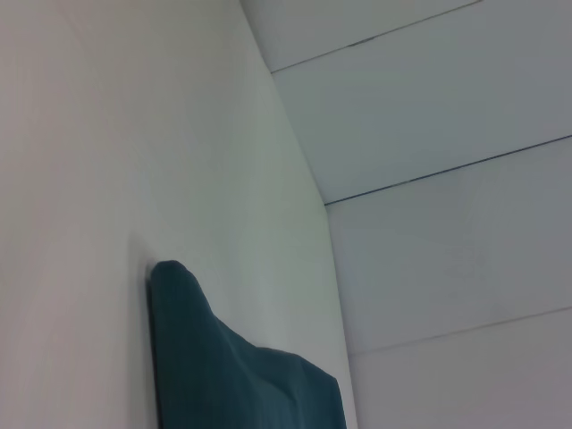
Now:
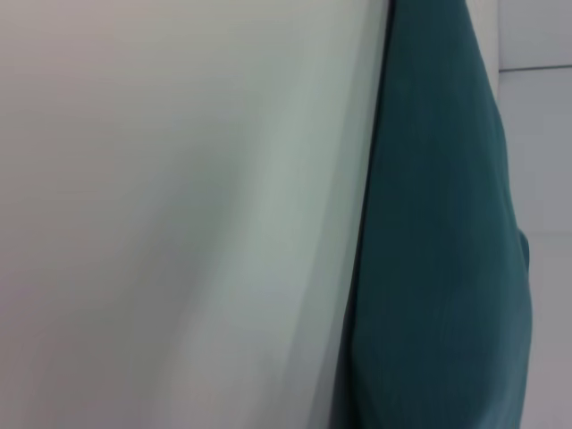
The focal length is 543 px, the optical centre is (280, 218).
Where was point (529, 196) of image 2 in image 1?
[376, 312]
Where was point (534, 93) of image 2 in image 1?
[358, 217]
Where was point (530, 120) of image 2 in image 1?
[360, 242]
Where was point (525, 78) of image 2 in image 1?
[347, 206]
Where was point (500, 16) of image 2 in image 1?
[309, 164]
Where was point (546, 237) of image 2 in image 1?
[399, 348]
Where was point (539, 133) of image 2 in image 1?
[370, 253]
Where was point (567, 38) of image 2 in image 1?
[368, 169]
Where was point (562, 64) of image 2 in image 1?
[373, 189]
